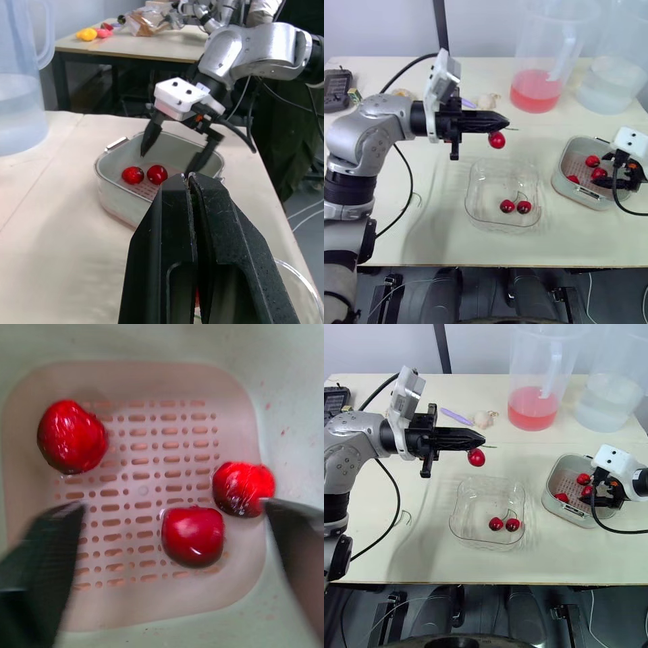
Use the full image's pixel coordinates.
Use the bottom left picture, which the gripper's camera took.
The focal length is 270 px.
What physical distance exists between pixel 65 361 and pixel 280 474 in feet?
0.40

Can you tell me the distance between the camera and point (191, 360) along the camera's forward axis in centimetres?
14.9

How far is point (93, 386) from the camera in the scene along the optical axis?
0.14 metres

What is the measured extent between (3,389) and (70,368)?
0.112 ft

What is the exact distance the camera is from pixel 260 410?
14.4 cm

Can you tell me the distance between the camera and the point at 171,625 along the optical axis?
0.13 m

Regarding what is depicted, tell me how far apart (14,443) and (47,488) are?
0.03 m

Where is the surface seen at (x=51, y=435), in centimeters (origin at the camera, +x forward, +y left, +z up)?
(11.3, 4.8, 2.2)

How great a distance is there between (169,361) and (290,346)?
64mm

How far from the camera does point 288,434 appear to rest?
12.8cm

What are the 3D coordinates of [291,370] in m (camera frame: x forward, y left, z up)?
(0.117, -0.056, 0.050)

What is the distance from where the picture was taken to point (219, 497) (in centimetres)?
13.6

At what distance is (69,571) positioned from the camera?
0.08 m

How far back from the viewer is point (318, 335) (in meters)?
0.10

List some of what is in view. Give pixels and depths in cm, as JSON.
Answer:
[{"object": "colander", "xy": [138, 462], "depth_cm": 13.9}]
